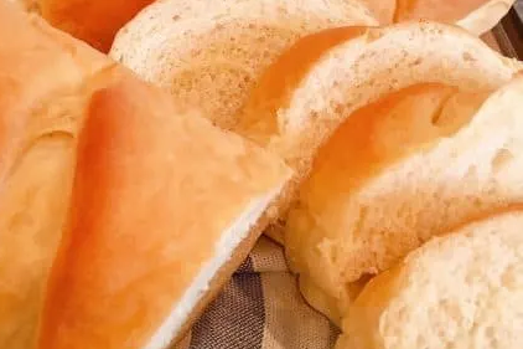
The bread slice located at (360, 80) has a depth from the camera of 47.5 cm.
